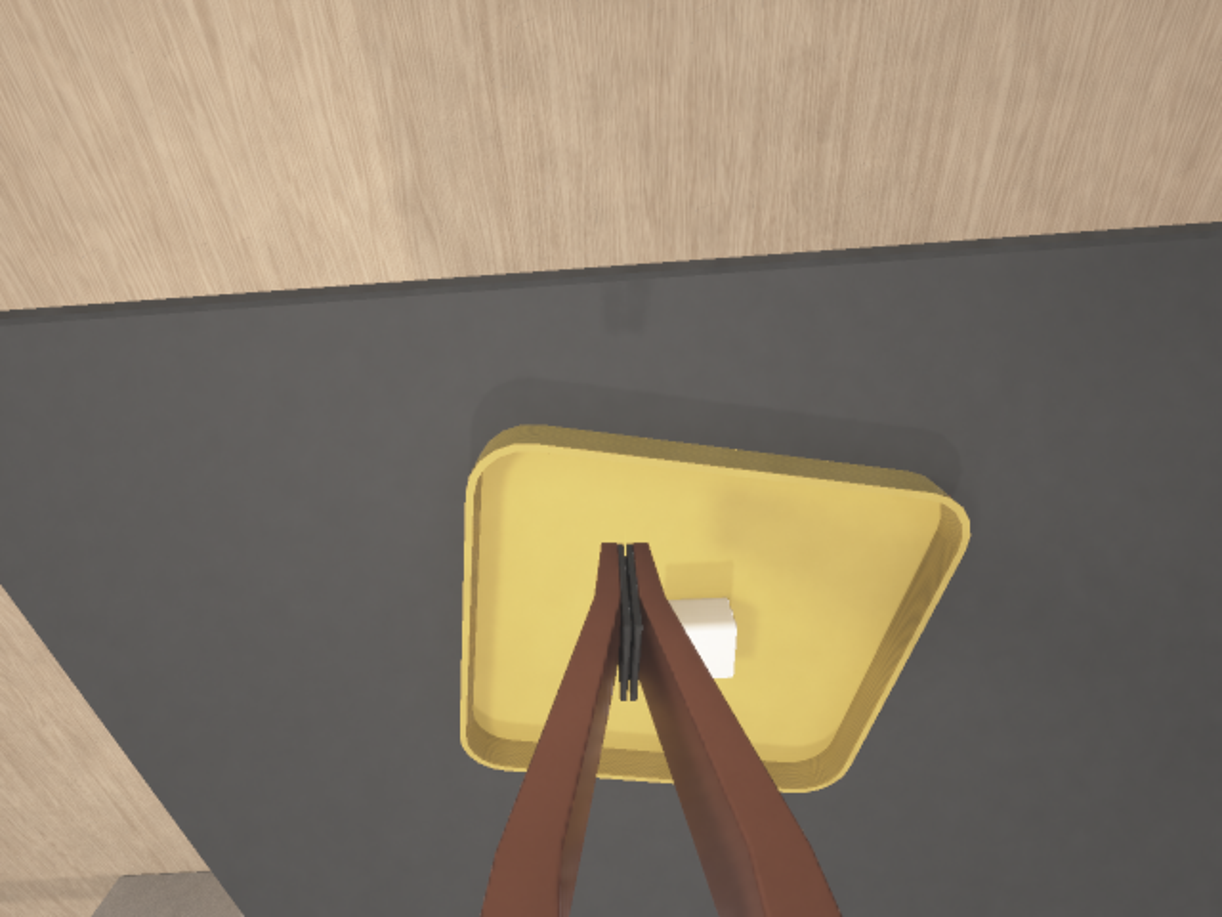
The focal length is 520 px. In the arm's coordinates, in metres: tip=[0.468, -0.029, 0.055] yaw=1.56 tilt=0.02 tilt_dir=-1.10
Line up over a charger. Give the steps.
Charger: at (711, 631)
Spot straight below the gripper: (618, 477)
Gap right in the image ≈ 0.040 m
Gap up in the image ≈ -0.061 m
Image right, in the arm's axes = (cos(yaw), sin(yaw)) = (cos(1.56), sin(1.56)) = (0.011, 1.000)
Image up, in the arm's axes = (-sin(yaw), cos(yaw)) = (-1.000, 0.011)
Move = gap right × image right + gap up × image up = 0.040 × (0.011, 1.000) + (-0.061) × (-1.000, 0.011) = (0.061, 0.039) m
Target = tip + move = (0.468, -0.029) + (0.061, 0.039) = (0.529, 0.010) m
Length of the move = √(0.061² + 0.039²) = 0.072 m
Already lined up (within 0.02 m)? 0.072 ≥ 0.02, so no
